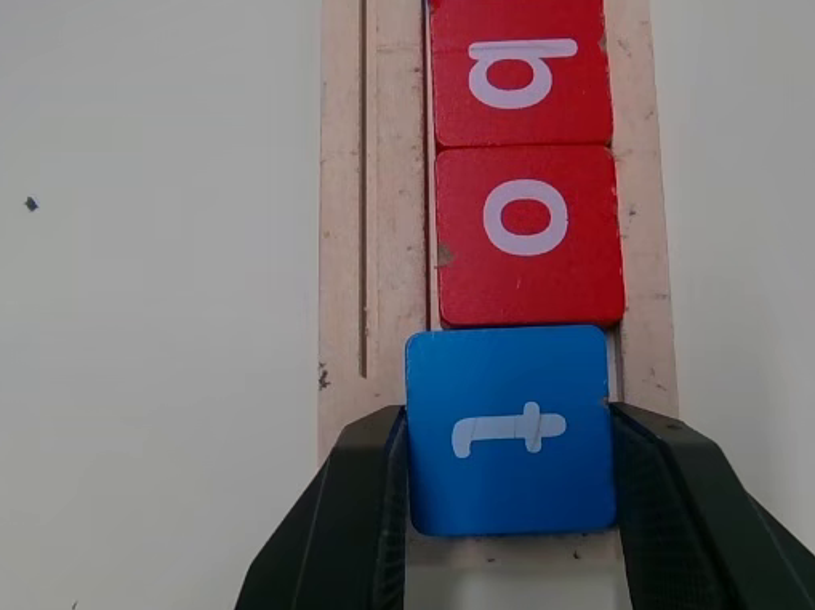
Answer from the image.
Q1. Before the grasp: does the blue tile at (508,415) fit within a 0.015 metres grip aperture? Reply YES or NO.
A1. NO

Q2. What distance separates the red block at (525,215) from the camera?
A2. ~0.103 metres

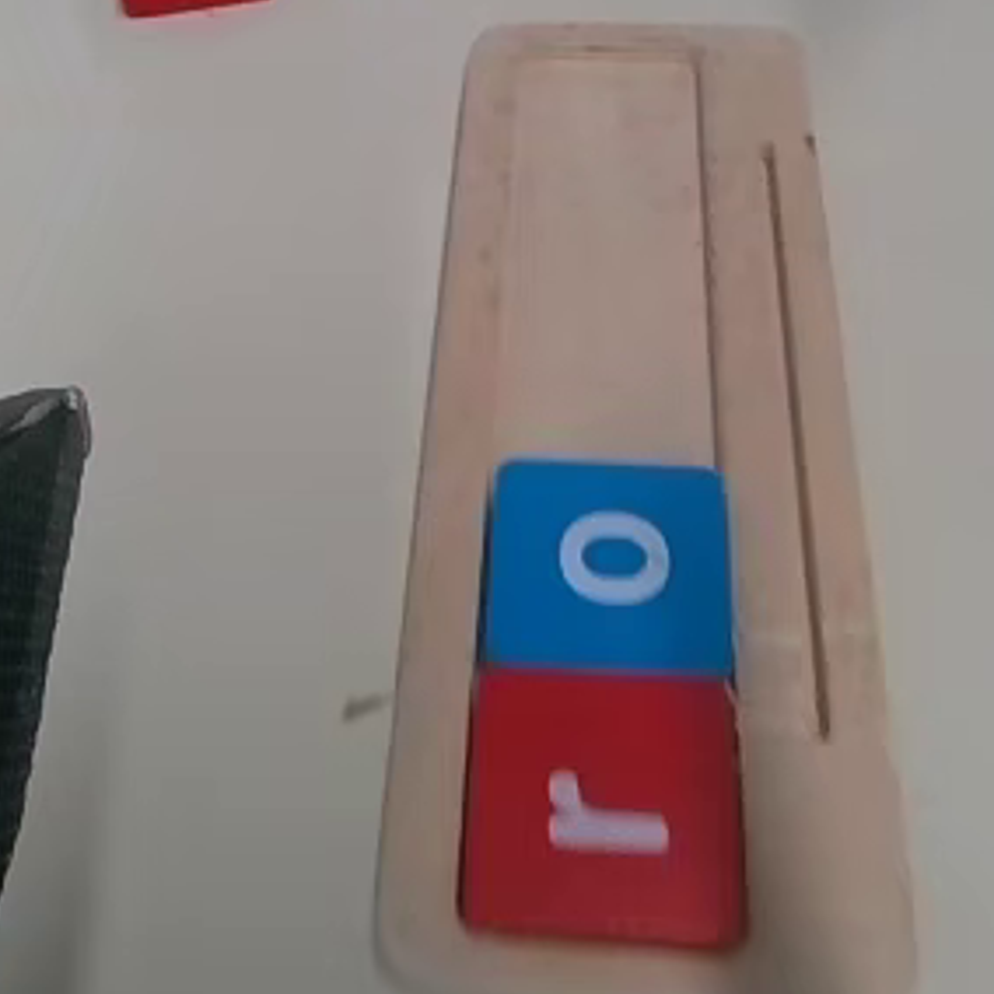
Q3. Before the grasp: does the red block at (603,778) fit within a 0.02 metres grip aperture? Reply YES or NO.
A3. NO

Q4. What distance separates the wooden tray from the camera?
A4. ~0.204 metres

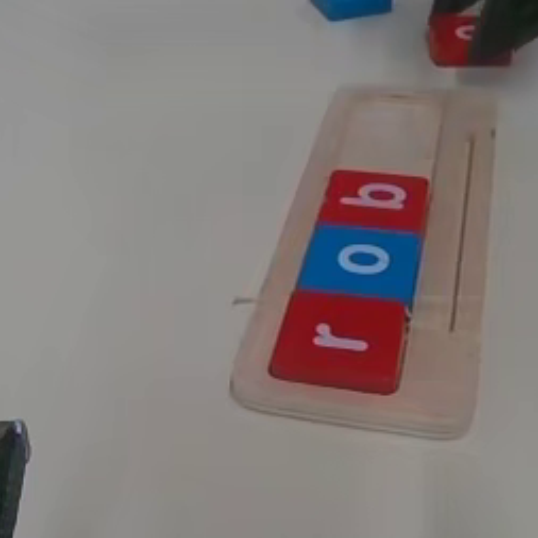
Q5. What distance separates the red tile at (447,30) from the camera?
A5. ~0.314 metres

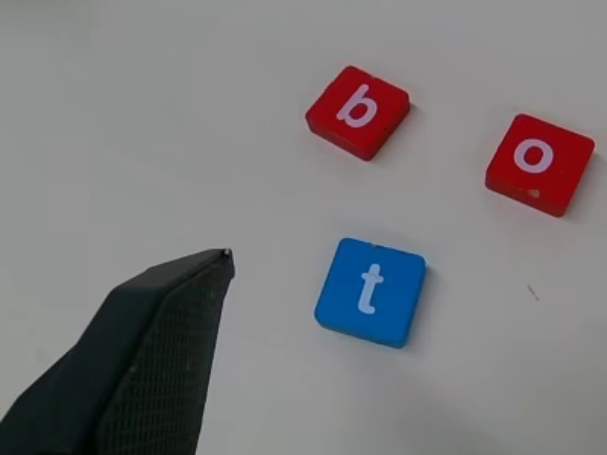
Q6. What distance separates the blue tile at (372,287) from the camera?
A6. ~0.194 metres

